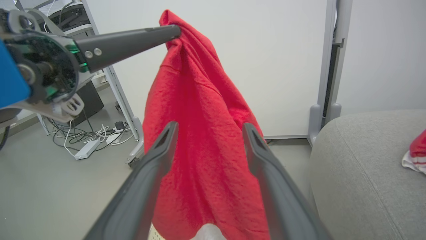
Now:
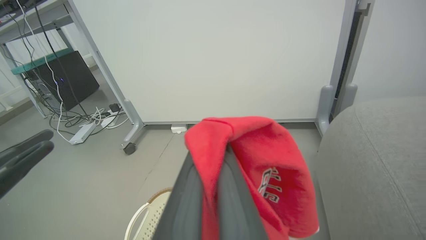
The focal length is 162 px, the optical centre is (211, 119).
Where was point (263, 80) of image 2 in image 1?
[259, 100]
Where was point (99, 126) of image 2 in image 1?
[103, 143]
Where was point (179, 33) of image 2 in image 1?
hidden
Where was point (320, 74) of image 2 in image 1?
[308, 95]
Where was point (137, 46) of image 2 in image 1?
[150, 69]
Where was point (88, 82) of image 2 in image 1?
[94, 102]
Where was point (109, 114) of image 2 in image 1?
[114, 132]
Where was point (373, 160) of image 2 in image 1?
[349, 158]
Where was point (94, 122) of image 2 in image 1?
[98, 138]
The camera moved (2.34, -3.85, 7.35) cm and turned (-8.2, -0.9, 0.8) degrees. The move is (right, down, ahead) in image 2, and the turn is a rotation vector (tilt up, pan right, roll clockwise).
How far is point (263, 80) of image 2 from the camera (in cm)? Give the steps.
Same point in image 1: (259, 100)
Lens distortion: small
With the camera's turn undone = (259, 100) rotated by (8.2, 0.9, -0.8) degrees = (263, 75)
Disparity in y = 75 - 80 = -5 px, too small to triangulate
Depth ≈ 65.0 cm
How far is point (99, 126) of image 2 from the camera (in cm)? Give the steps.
Same point in image 1: (103, 143)
Lens distortion: small
With the camera's turn undone = (103, 143) rotated by (8.2, 0.9, -0.8) degrees = (108, 121)
Disparity in x = 108 - 99 = 9 px, too small to triangulate
Depth ≈ 119.7 cm
